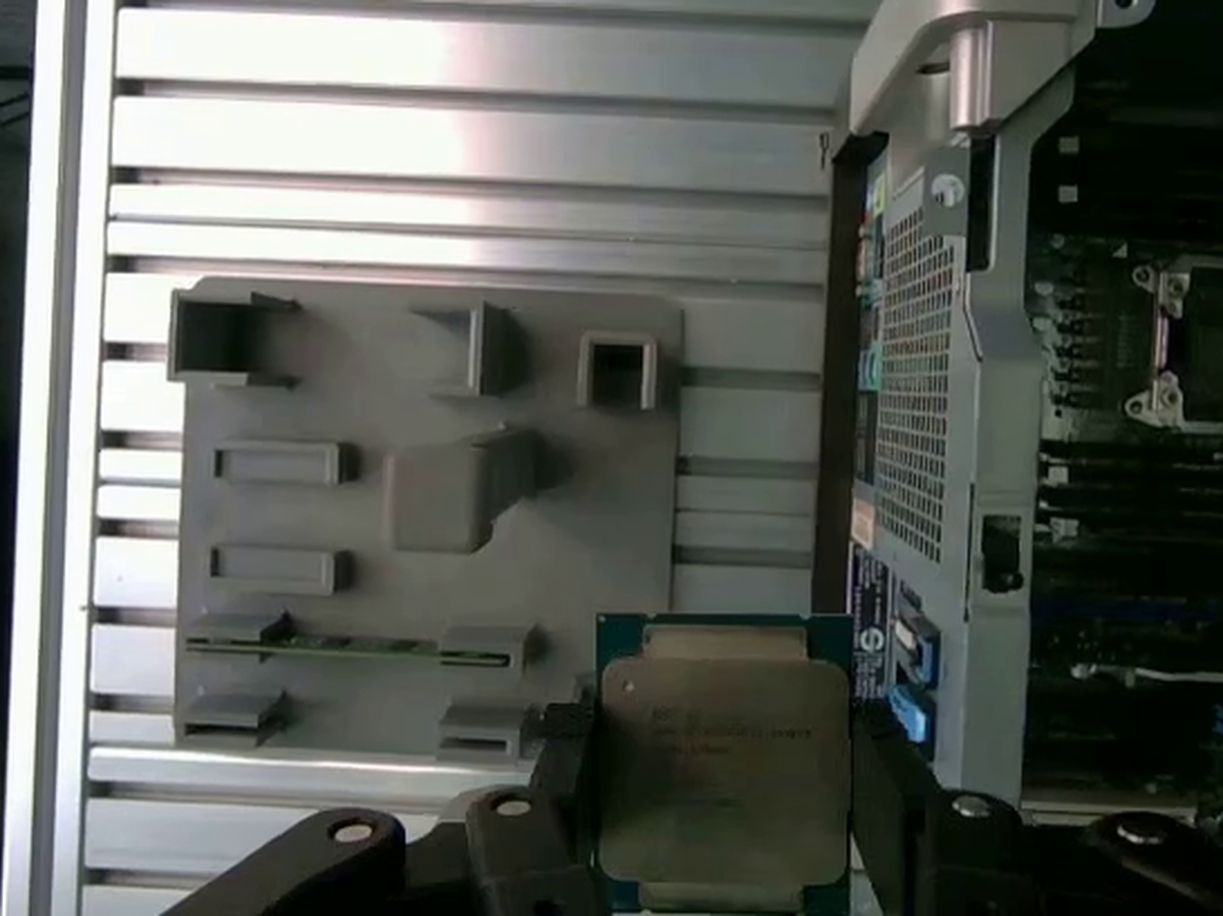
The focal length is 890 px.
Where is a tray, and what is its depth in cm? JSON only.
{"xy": [431, 518], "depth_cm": 25.1}
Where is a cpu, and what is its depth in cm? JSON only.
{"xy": [720, 762], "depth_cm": 15.1}
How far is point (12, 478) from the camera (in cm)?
123.0
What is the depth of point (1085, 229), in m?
0.373
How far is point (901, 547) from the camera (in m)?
0.298
